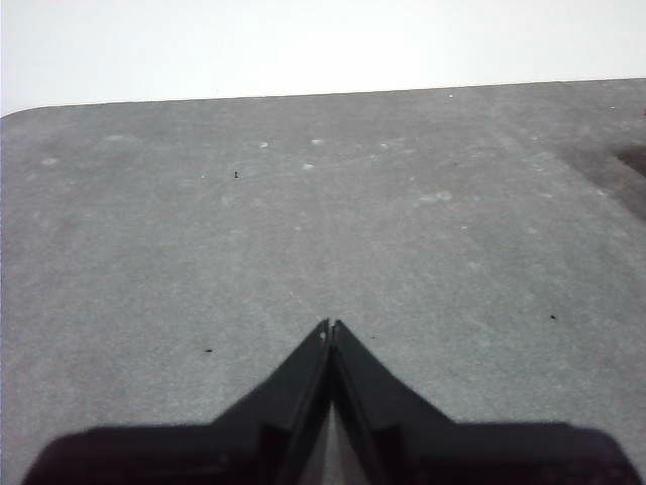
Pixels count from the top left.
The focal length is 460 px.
* **point (272, 347) depth estimate:** 278 mm
* **distance camera to point (136, 106):** 668 mm
* **estimated depth of point (109, 238):** 379 mm
* **point (97, 264) depth value:** 350 mm
* **point (97, 264)–point (23, 322) distance:** 67 mm
* **point (43, 467) distance to camera:** 52 mm
